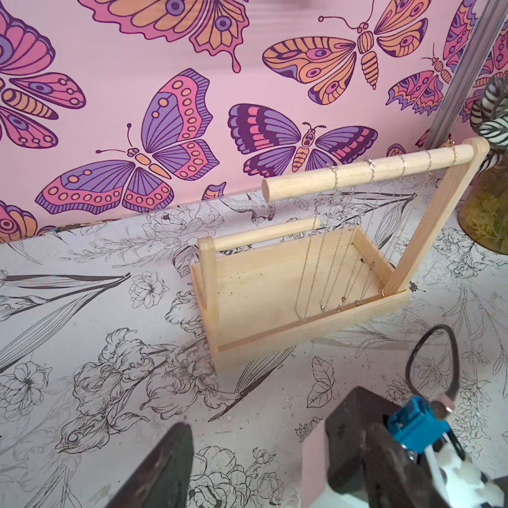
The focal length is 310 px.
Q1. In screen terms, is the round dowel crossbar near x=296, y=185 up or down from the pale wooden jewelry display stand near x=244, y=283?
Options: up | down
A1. up

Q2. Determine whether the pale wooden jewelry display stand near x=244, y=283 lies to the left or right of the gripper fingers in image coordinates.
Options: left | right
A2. left

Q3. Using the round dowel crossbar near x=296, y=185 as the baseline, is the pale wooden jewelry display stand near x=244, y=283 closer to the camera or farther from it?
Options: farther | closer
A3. farther

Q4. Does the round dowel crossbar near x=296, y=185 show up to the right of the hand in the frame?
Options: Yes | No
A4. Yes

